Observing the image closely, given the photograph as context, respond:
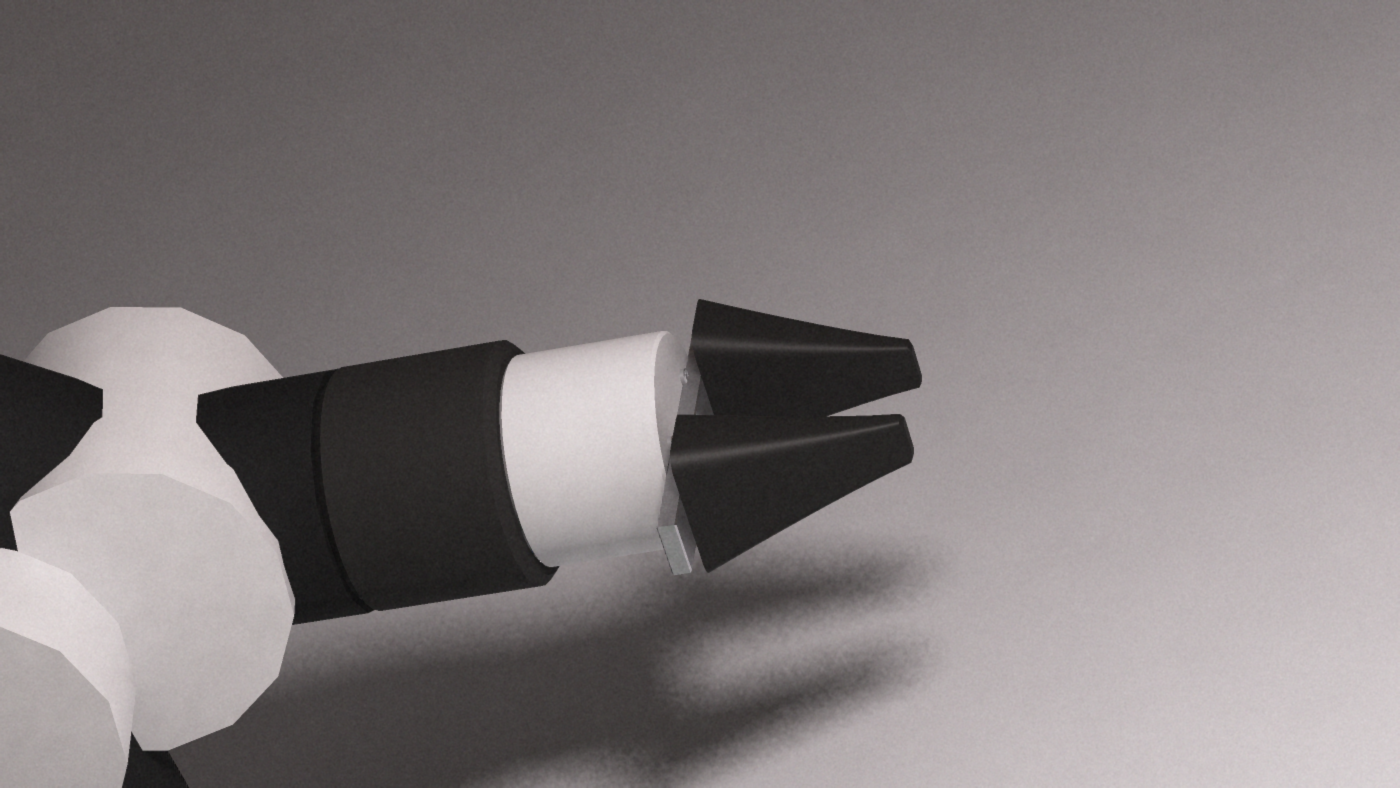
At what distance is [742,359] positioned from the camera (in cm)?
135.1

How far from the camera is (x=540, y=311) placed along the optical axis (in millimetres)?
1766

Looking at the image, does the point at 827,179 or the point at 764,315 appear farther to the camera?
the point at 827,179

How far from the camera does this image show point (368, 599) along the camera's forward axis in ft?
4.448

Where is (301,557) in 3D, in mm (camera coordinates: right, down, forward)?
(-118, 48, 1344)

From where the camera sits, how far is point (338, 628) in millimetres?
1620

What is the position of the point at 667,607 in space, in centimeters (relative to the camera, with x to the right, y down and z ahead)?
(-1.1, 7.2, 153.9)

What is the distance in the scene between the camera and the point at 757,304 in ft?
5.569

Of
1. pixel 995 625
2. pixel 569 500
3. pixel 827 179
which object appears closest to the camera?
pixel 569 500

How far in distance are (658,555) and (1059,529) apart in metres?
0.160

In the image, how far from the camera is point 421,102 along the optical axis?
6.513 ft

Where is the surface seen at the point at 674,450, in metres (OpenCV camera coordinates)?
(-0.007, 0.016, 1.306)

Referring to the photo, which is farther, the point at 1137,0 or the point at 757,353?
the point at 1137,0

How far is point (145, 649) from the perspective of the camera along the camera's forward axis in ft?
4.431

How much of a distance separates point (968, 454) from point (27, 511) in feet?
1.180

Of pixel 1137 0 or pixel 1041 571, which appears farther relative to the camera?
pixel 1137 0

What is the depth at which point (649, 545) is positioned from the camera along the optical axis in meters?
1.342

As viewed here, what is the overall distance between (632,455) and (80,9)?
1000 mm

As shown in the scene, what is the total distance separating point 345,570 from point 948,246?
1.304ft

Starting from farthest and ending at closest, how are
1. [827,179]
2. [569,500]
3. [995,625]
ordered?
[827,179], [995,625], [569,500]

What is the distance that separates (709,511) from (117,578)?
17.7 cm

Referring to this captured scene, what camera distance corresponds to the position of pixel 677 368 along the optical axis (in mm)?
1354

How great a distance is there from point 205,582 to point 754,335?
0.178m
